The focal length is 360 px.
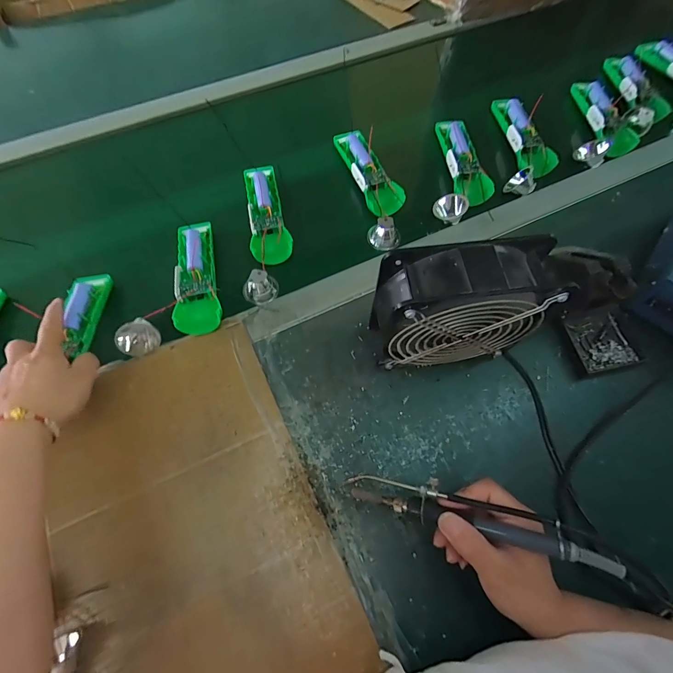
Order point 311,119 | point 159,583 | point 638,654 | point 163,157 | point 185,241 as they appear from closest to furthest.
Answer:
point 638,654
point 159,583
point 185,241
point 311,119
point 163,157

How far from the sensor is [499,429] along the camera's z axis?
1.210ft

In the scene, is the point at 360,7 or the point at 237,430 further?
the point at 360,7

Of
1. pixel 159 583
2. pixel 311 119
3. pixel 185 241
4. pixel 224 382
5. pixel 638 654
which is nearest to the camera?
pixel 638 654

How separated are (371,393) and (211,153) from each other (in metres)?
0.460

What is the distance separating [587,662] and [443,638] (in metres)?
0.116

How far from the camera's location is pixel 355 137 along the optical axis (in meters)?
0.492

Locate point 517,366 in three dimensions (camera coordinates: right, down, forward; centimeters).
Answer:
(19.9, 3.3, 39.4)

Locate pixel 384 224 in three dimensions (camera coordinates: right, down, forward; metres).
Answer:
(0.060, -0.140, 0.450)

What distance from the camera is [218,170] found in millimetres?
575

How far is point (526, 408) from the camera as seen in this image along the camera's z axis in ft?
1.229

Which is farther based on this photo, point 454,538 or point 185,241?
point 185,241

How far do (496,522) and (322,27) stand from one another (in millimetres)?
770

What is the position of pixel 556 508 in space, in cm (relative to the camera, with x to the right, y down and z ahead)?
(20.6, 16.0, 33.5)

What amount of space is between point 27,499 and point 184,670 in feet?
0.576

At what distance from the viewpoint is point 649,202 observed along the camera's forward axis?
1.283ft

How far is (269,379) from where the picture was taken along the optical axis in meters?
0.390

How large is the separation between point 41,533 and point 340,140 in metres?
0.528

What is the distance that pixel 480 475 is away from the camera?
350 mm

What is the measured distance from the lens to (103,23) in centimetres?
63.9

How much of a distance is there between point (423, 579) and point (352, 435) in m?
0.138

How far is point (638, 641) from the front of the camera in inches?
8.52

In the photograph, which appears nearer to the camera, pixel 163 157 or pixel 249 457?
pixel 249 457
